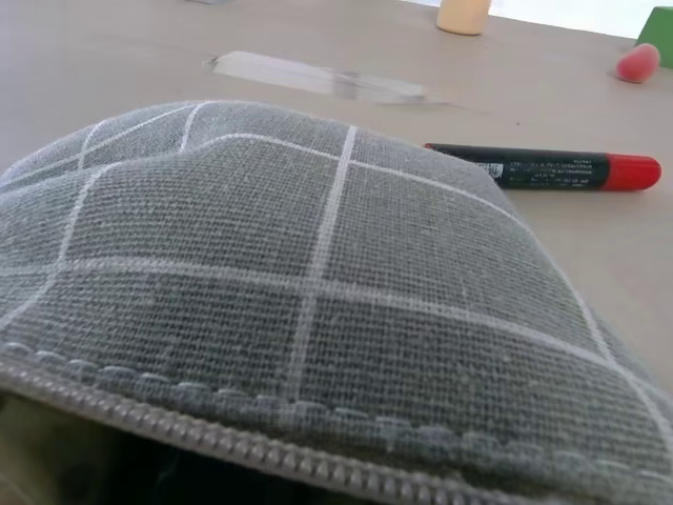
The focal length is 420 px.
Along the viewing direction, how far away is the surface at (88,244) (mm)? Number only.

67

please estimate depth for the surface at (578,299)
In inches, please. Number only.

3.1

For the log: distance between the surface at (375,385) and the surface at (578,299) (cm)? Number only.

4.5

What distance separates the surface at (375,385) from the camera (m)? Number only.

0.061

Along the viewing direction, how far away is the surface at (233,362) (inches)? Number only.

2.3

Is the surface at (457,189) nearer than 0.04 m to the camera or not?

No

